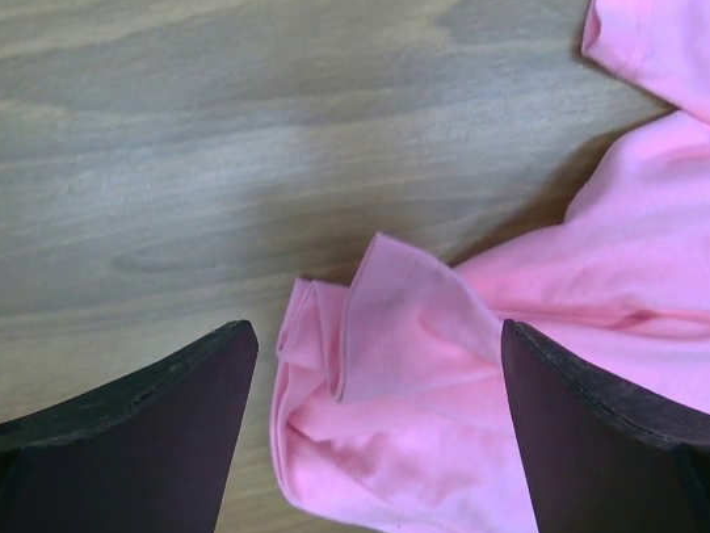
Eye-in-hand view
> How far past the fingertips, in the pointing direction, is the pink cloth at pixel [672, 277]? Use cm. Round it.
~5 centimetres
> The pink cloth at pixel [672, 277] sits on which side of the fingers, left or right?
right
